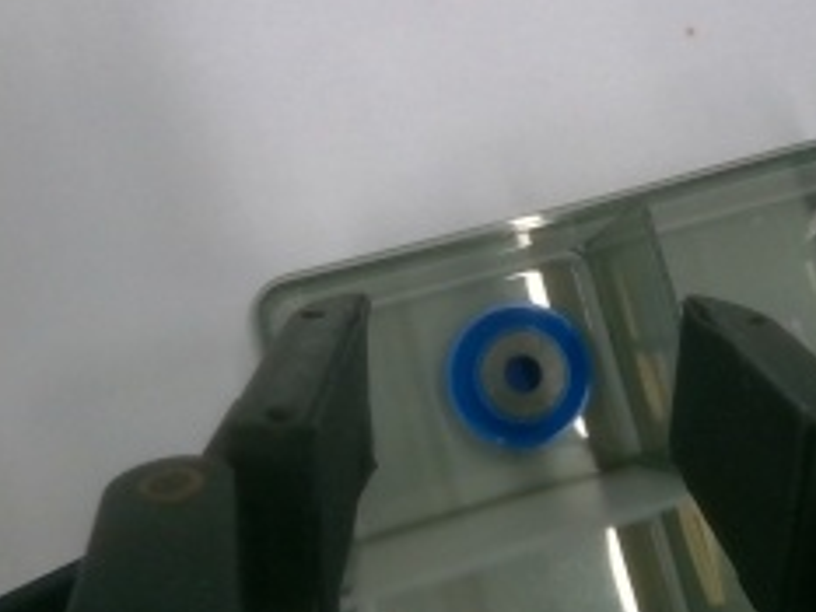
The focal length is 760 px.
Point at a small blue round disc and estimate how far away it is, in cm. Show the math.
Pixel: (520, 375)
Opposite edges: (469, 325), (570, 426)
Apparent size = √((570 − 469)² + (426 − 325)²) = 143 px
Physical size ≈ 2.9 cm
Distance = focal length × physical size / apparent size = 760 × 2.9 / 143 = 15.4 cm
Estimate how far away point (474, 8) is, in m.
0.17
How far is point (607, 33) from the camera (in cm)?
17.0
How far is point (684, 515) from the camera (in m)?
0.15
